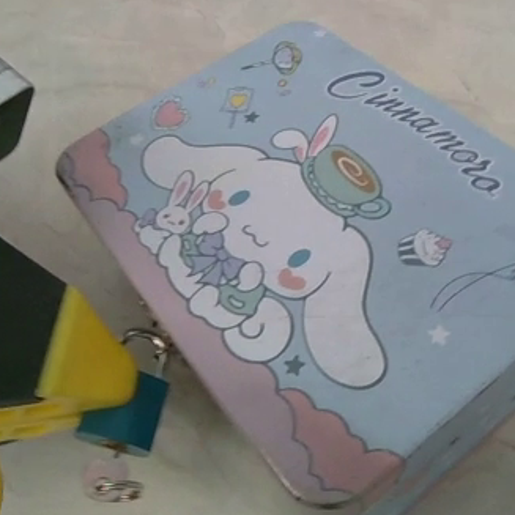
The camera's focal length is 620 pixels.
What side-to-side motion aligns the claw with the tin at 351,241, in cm?
1.6 centimetres right
Please say distance from gripper finger tip until the padlock at 128,414. [cm]
11.7 centimetres
what is distance of the tin at 351,241 to the camera
[cm]
19.9 centimetres
